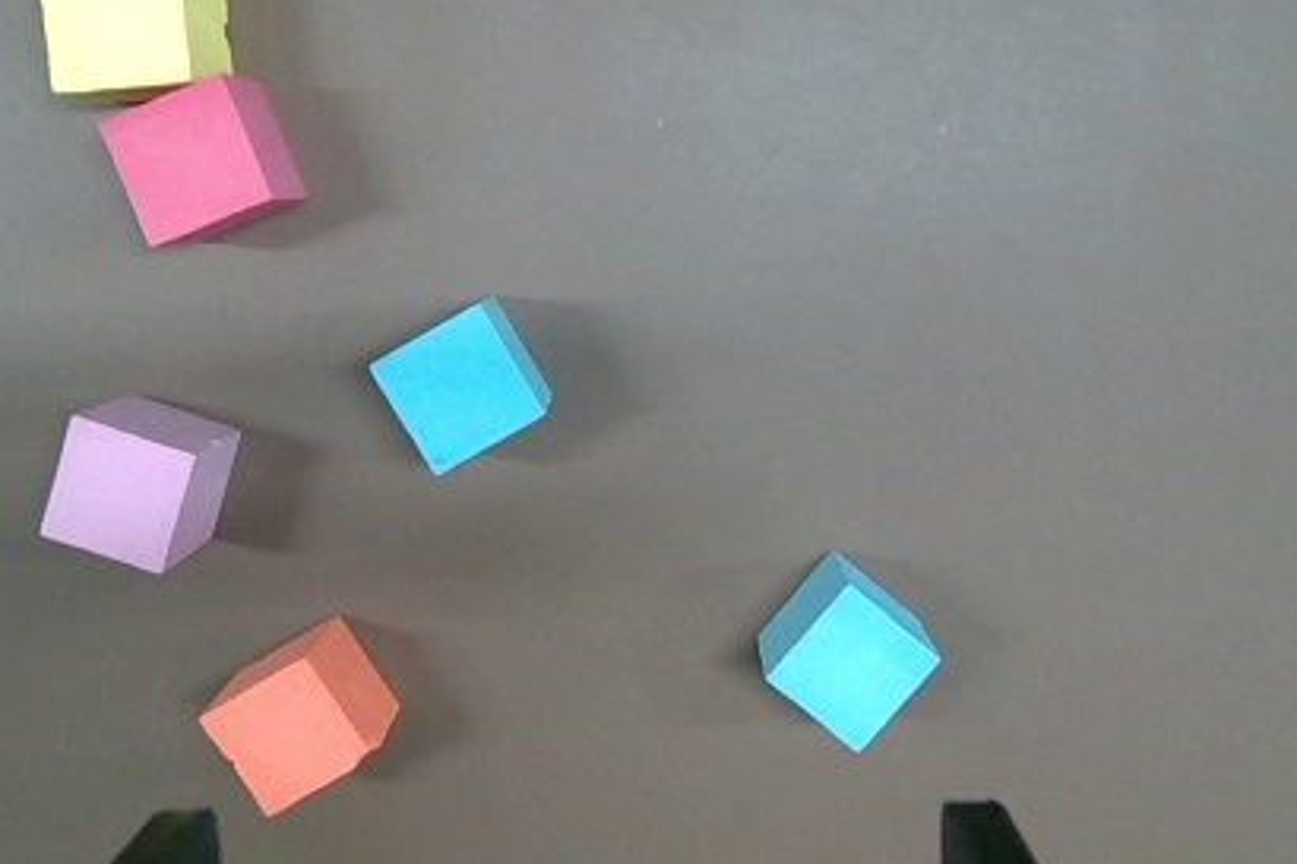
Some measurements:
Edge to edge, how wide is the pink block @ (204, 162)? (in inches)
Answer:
Just about 2.9 inches.
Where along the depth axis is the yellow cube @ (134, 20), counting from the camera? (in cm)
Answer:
About 53.4 centimetres from the camera.
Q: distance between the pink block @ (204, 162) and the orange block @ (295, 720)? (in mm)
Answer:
Estimated: 259 millimetres.
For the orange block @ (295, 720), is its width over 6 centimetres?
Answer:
yes
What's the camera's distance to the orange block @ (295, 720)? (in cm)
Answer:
It's roughly 57.1 centimetres from the lens.
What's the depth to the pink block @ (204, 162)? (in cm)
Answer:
About 54.1 centimetres from the camera.
